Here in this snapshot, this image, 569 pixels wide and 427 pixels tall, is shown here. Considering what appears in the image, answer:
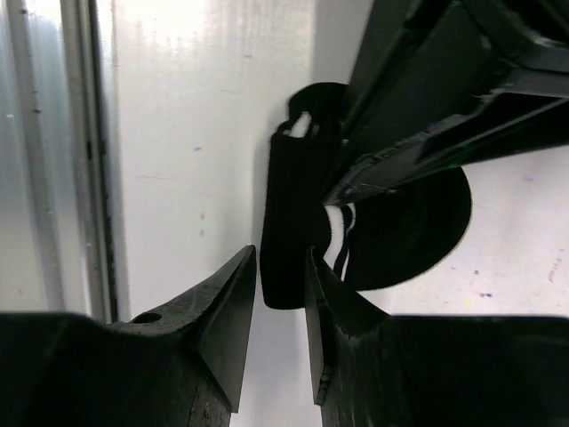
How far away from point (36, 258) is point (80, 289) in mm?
22

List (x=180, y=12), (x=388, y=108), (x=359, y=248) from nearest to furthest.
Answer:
(x=388, y=108)
(x=180, y=12)
(x=359, y=248)

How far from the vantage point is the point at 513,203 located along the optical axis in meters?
0.167

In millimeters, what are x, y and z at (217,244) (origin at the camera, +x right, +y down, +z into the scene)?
(-33, 15, 157)

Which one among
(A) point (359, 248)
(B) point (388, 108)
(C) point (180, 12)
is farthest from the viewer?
(A) point (359, 248)

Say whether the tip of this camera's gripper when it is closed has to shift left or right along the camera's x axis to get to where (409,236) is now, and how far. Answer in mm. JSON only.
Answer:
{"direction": "right", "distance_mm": 59}

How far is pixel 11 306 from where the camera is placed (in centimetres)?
15.3

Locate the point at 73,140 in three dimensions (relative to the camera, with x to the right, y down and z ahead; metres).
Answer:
(-0.086, -0.028, 0.136)

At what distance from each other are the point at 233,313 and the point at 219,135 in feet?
0.251

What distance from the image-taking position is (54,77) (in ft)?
0.421

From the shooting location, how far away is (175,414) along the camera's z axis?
61 millimetres

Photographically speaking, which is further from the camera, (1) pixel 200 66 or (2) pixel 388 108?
(1) pixel 200 66

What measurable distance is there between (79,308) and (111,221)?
0.149ft

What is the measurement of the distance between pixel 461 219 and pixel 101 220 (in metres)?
0.159

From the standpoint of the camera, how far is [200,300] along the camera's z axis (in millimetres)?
89

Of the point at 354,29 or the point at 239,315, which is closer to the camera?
the point at 239,315

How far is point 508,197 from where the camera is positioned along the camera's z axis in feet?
0.545

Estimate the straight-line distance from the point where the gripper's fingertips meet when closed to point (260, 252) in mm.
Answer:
14

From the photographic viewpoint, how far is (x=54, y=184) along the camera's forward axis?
14.0cm

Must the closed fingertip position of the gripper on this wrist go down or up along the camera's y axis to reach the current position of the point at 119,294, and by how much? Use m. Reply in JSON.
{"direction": "down", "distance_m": 0.019}

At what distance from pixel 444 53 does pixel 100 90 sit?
0.400 ft

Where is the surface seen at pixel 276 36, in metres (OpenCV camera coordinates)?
(-0.006, -0.067, 0.134)

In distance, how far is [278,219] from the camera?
14.6 cm

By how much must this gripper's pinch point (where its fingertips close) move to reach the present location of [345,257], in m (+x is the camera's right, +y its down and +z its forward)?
(0.030, 0.003, 0.014)

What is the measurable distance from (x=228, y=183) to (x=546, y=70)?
0.376 feet

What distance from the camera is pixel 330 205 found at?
150mm

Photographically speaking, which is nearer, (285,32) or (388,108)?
(388,108)
